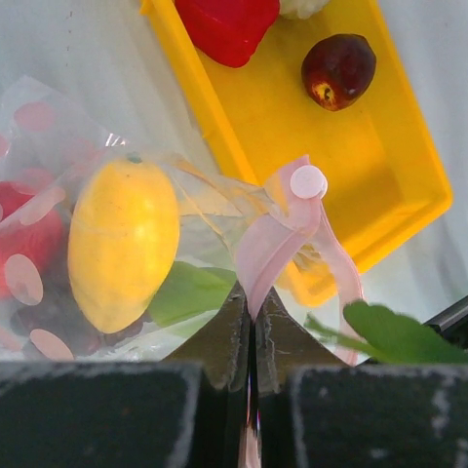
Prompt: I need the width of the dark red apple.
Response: Approx. 8.2 cm

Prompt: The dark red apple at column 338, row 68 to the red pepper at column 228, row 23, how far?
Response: Approx. 12.1 cm

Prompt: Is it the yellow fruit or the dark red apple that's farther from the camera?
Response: The dark red apple

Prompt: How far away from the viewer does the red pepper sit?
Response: Approx. 37.4 cm

